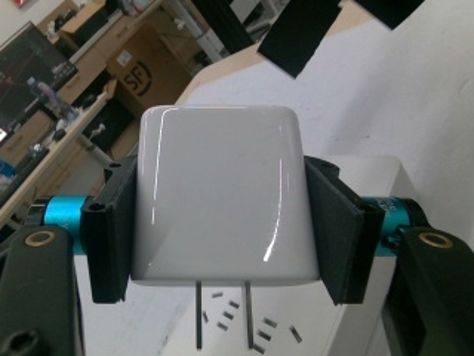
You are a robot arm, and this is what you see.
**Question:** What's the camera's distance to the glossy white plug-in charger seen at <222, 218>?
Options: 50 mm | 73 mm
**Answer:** 73 mm

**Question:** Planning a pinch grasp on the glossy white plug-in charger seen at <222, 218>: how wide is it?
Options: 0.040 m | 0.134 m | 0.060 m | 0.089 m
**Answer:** 0.040 m

